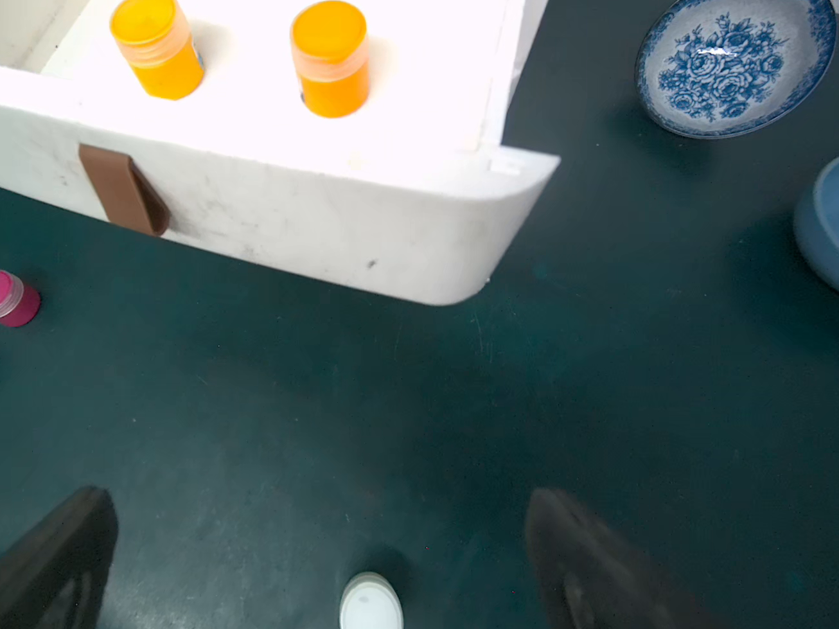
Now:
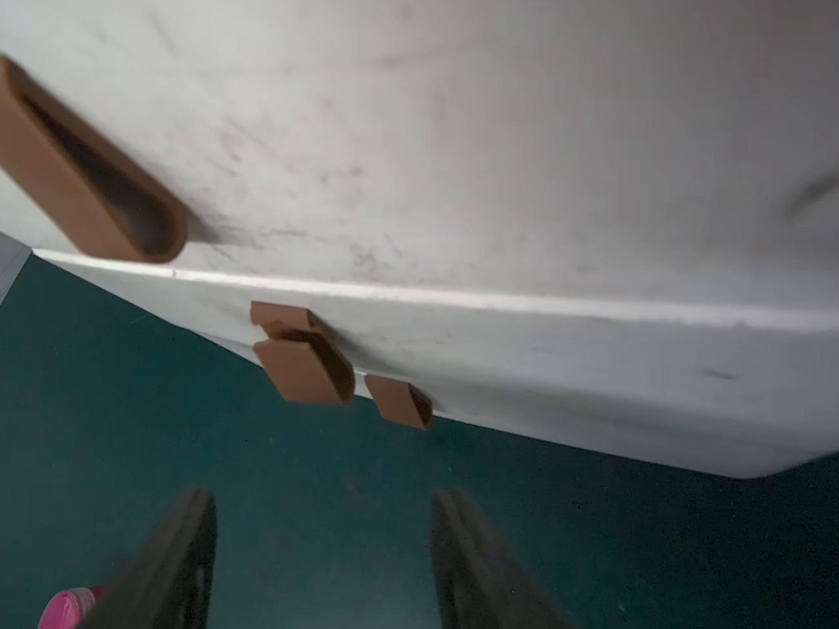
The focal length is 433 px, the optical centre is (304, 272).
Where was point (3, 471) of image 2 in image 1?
out of view
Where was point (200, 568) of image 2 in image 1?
on the gripper
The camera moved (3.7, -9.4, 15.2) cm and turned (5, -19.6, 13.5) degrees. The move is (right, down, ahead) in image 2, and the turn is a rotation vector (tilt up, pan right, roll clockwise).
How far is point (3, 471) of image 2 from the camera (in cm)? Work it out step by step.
Same point in image 1: out of view, so can't triangulate
Depth ≈ 37.2 cm
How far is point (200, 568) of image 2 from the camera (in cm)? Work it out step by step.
Same point in image 1: it moves with the camera, so can't triangulate
Depth ≈ 8.8 cm
